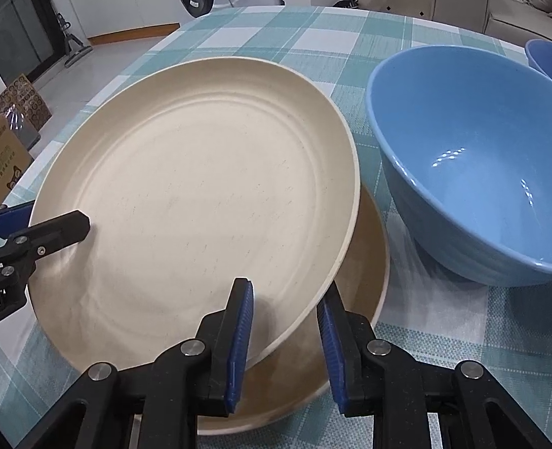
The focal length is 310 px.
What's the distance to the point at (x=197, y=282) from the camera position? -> approximately 14.4 cm
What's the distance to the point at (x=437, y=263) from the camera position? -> approximately 17.5 cm
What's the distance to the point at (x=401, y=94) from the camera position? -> approximately 16.3 cm
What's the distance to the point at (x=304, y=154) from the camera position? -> approximately 15.9 cm
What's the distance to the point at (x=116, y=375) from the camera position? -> approximately 6.5 cm
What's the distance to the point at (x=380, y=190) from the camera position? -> approximately 21.1 cm
